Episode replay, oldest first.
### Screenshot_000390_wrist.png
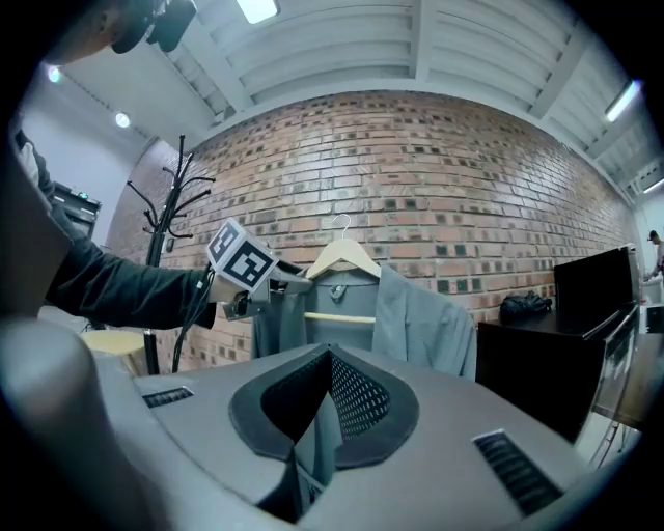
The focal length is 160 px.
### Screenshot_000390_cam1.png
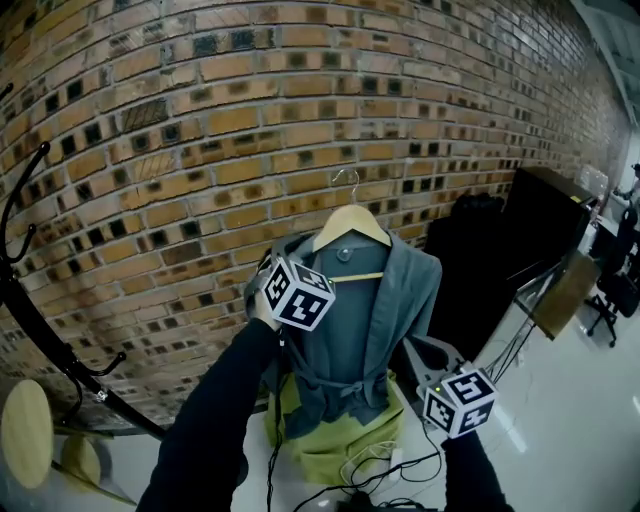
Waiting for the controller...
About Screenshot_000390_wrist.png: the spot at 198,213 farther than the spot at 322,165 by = 128 mm
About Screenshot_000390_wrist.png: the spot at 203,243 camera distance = 739 mm
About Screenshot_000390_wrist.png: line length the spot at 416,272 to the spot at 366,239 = 218 mm
